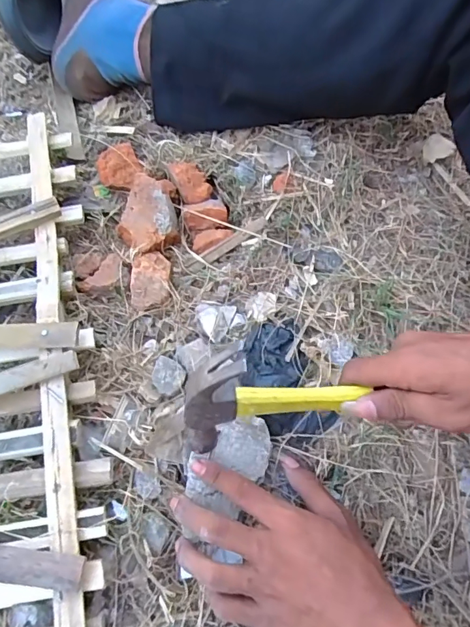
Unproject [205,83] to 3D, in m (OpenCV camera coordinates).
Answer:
(-0.030, -0.234, 0.455)

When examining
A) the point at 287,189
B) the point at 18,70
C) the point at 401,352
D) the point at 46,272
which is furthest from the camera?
the point at 18,70

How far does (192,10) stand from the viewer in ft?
1.499

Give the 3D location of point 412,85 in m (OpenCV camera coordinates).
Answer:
(0.158, -0.202, 0.397)

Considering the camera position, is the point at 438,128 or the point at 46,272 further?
the point at 438,128

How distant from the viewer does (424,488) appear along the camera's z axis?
1.197 feet

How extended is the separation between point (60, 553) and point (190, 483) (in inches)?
3.92

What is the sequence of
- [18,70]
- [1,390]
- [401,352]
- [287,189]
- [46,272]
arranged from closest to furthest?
1. [401,352]
2. [1,390]
3. [46,272]
4. [287,189]
5. [18,70]

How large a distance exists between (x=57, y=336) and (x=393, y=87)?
36.5cm

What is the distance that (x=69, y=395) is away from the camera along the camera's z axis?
14.09 inches

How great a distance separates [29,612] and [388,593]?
0.248 meters

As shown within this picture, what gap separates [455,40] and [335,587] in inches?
16.06

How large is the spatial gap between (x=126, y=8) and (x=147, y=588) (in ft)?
1.834

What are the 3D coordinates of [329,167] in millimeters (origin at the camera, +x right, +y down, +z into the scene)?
(98, -151, 463)

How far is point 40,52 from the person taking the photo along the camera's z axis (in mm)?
502

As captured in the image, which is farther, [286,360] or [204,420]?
[286,360]

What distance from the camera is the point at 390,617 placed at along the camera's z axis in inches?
10.65

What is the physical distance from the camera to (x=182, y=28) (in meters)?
0.456

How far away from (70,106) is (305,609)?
1.766 ft

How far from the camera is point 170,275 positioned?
0.428 m

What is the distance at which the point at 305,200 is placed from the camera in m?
0.449

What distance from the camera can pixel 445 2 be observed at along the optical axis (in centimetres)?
35.2

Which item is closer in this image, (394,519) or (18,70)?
(394,519)
